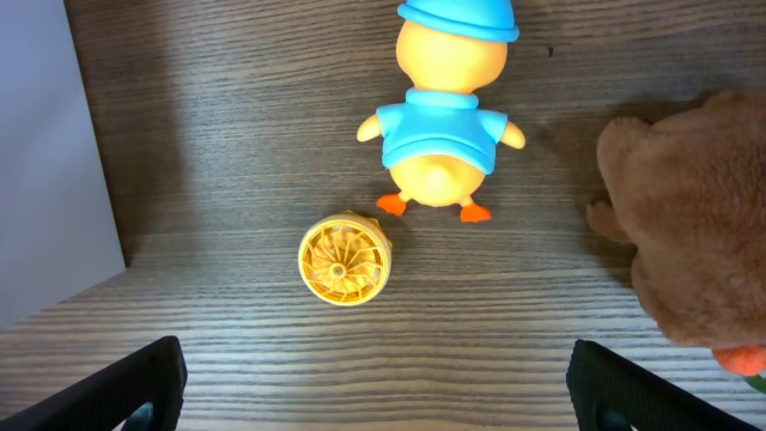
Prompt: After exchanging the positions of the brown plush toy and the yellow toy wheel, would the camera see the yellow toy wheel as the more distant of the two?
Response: no

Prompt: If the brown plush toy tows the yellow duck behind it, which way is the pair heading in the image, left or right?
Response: right

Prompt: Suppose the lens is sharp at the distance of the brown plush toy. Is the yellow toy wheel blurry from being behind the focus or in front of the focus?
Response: behind the focus

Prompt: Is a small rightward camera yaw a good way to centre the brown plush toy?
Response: yes

